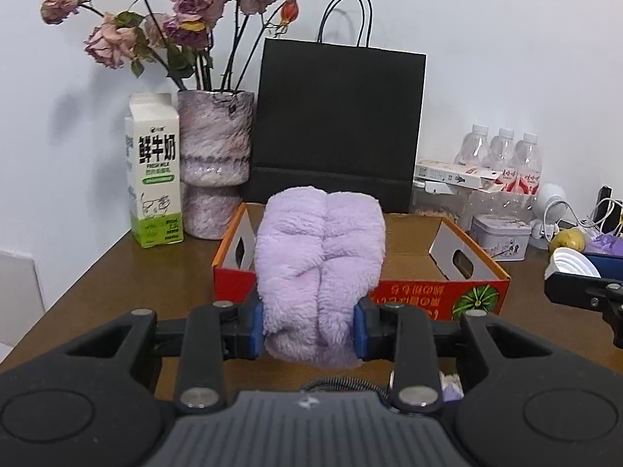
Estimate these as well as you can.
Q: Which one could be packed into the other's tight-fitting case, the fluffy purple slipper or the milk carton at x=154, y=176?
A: the fluffy purple slipper
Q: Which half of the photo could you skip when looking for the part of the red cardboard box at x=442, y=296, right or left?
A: left
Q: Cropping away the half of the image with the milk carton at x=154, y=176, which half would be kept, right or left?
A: right
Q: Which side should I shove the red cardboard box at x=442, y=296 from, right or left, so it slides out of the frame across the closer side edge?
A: left
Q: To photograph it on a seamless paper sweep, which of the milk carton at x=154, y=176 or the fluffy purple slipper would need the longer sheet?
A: the milk carton
